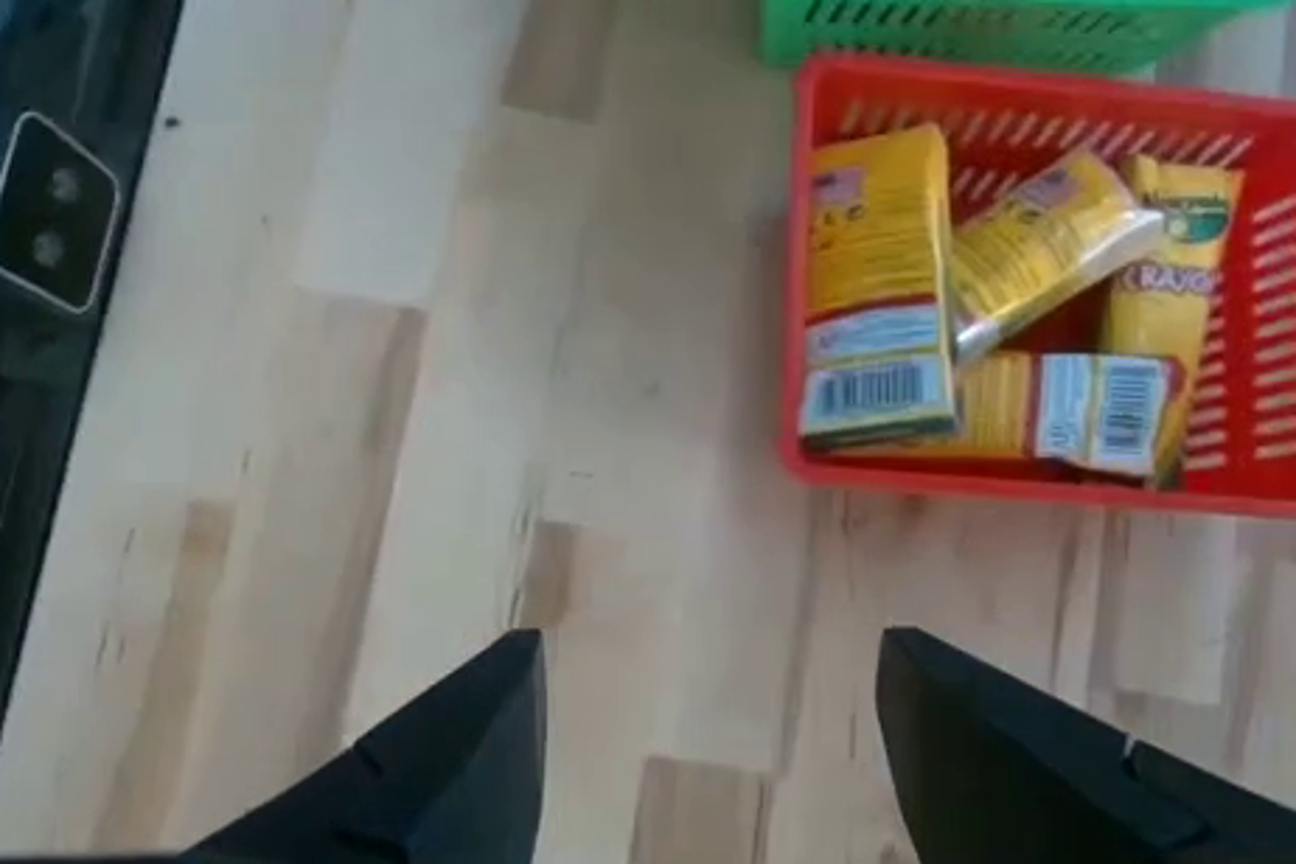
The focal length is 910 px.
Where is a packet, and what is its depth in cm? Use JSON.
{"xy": [879, 394], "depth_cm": 21.6}
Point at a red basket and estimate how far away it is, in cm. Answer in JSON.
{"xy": [1272, 433], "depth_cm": 25.2}
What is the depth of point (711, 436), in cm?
27.9
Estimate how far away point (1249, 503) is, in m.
0.231
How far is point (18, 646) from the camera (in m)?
0.258
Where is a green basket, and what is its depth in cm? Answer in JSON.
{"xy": [1078, 46], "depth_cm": 26.3}
